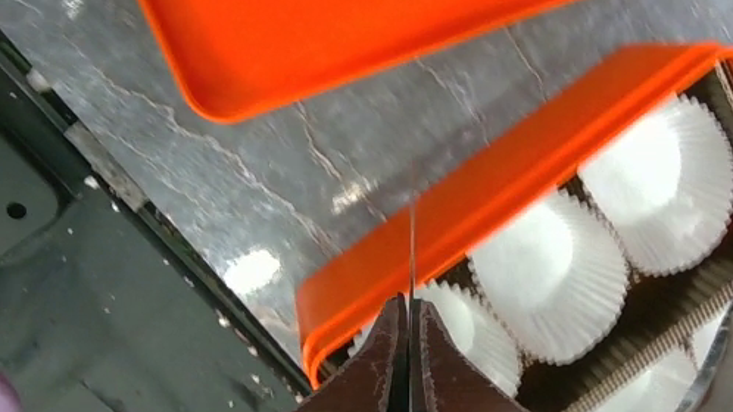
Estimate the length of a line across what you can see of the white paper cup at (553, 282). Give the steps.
Real size: about 5.9 cm
Opposite edges: (502, 322), (612, 237)
Size in the image = sqrt((612 - 502)^2 + (322 - 237)^2) = 139 px
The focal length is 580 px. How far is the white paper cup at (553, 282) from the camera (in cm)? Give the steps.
Depth = focal length * real size / size in the image = 580 * 5.9 / 139 = 24.6 cm
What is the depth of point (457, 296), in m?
0.23
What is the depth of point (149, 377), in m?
0.24
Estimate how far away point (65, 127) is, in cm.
21.0
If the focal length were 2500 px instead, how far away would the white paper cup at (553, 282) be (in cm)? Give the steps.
Depth = focal length * real size / size in the image = 2500 * 5.9 / 139 = 106.1 cm
